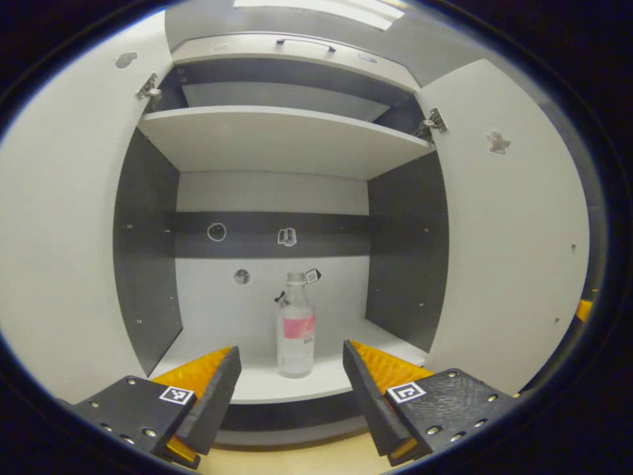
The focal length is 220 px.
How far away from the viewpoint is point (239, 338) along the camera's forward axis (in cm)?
41.3

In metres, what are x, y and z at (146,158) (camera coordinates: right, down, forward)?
(-0.269, -0.151, 0.236)

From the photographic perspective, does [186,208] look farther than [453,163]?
Yes

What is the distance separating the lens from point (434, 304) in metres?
0.330

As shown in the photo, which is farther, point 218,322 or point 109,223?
point 218,322

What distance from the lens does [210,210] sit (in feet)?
1.423

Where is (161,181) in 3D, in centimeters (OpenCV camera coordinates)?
(-29.3, -12.7, 31.3)

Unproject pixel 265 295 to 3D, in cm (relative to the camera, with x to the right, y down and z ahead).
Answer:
(-11.8, 15.6, 46.9)

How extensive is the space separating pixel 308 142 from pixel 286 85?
0.180 meters

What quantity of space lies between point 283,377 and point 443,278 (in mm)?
332

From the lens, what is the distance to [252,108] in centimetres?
23.3

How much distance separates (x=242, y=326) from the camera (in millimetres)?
451

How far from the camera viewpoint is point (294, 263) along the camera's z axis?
491mm

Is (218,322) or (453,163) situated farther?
(218,322)

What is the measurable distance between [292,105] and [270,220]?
0.331 m

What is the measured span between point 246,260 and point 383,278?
33.7 centimetres

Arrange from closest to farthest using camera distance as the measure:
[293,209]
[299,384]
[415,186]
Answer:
[299,384] → [415,186] → [293,209]

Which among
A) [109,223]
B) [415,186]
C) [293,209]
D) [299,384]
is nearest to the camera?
[109,223]

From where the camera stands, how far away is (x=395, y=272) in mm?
461

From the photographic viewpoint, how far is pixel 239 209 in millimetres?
456

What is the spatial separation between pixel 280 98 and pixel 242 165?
21.0 cm

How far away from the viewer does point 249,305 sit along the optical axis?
458 millimetres

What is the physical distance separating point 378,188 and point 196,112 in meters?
0.458
